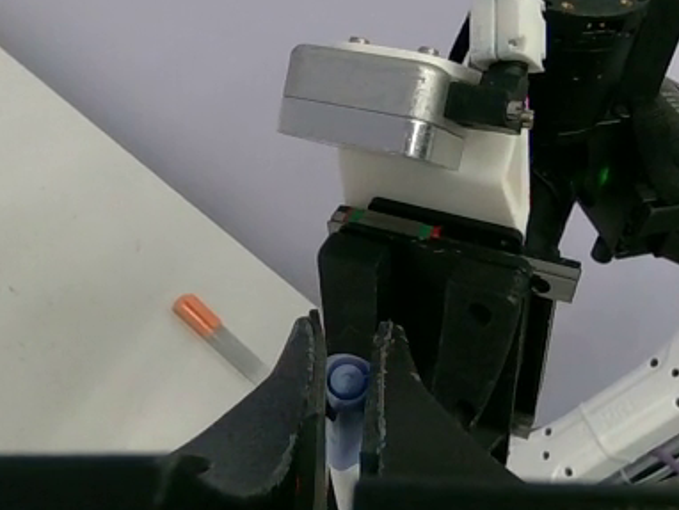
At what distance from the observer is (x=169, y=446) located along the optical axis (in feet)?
1.84

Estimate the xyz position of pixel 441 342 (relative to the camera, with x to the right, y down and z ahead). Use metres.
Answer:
(0.030, 0.025, 0.202)

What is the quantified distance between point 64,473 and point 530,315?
197 millimetres

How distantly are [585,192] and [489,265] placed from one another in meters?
0.13

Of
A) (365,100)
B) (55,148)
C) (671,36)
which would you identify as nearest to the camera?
(365,100)

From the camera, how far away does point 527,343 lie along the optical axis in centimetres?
22.8

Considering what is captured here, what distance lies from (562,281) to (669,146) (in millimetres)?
111

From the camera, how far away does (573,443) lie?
54.0cm

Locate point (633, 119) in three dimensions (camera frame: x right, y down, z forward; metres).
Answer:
(0.117, -0.054, 0.268)

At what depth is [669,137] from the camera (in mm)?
272

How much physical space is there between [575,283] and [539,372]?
0.159 ft

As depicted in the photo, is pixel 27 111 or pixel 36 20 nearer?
pixel 27 111

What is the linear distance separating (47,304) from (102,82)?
1.123 feet

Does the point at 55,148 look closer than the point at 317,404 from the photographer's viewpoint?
No

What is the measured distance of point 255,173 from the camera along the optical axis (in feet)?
2.72

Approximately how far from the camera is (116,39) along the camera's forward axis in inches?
31.44

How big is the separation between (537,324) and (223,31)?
0.64m

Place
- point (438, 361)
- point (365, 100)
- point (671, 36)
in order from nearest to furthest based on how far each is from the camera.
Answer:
1. point (365, 100)
2. point (438, 361)
3. point (671, 36)

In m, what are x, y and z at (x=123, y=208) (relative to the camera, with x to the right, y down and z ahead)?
(-0.219, -0.047, 0.726)

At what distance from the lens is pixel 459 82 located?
0.545ft

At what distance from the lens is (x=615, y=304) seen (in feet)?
2.62

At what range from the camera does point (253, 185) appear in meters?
0.84
